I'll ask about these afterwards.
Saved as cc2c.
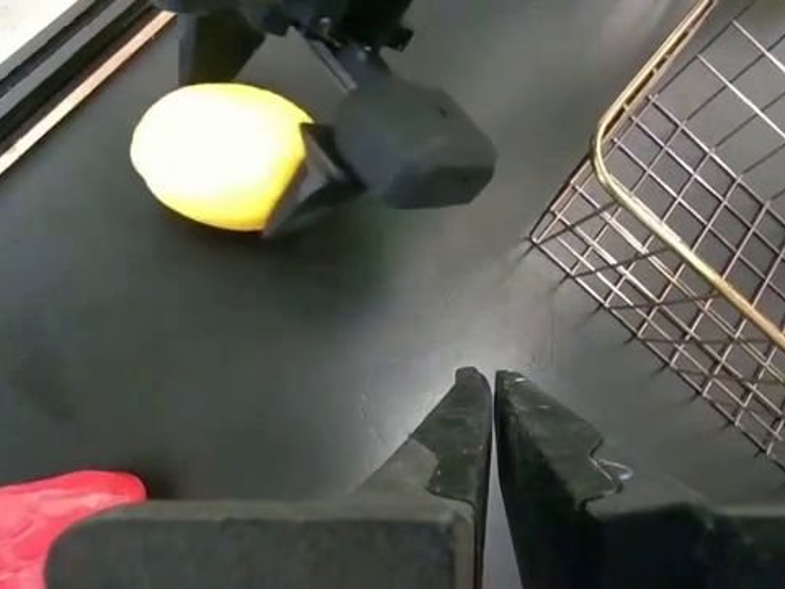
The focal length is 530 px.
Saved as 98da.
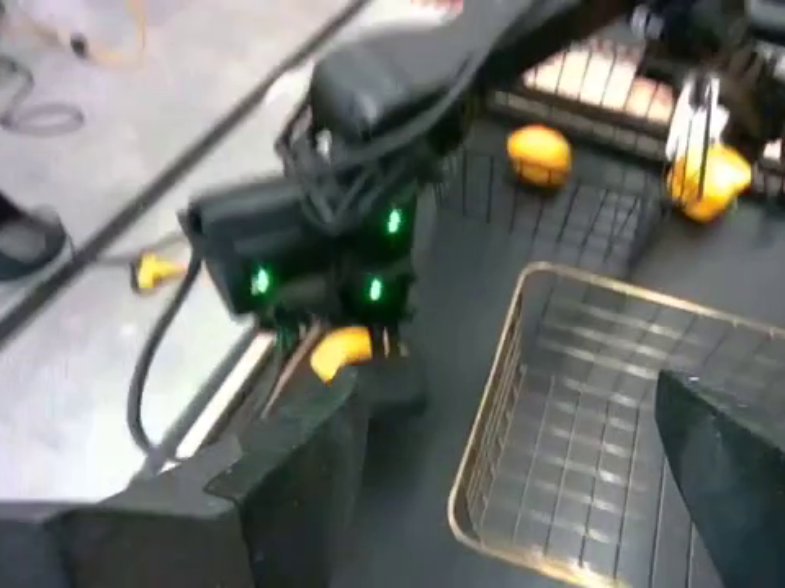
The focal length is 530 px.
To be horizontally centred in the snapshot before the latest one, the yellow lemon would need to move right.
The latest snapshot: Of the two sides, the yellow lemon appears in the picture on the right.
